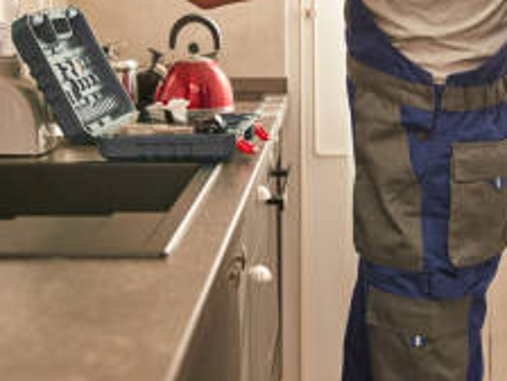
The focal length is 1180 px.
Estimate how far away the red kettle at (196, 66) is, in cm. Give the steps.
Endpoints: (194, 12), (194, 111)
Actual size ~ 22.2 cm
Size in pixels = 111 - 12 = 99 px
Depth = focal length * actual size / size in pixels = 1180 * 22.2 / 99 = 264.6 cm
